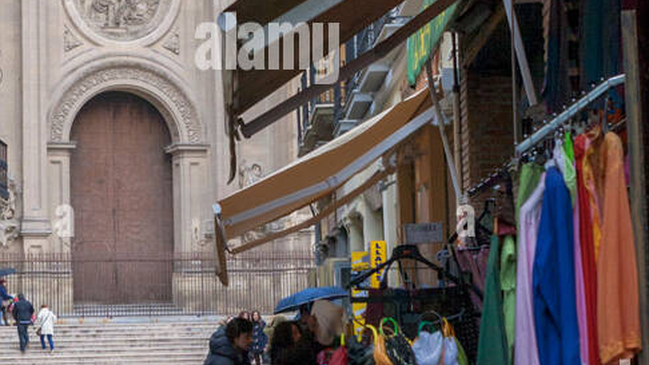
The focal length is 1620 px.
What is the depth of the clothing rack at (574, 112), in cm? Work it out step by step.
Opposite edges: (514, 156), (624, 75)
Real size ≈ 45.8 cm
Size in the image = √((624 - 514)² + (156 - 75)²) = 137 px
Depth = focal length · real size / size in the image = 1620 · 45.8 / 137 = 541.6 cm
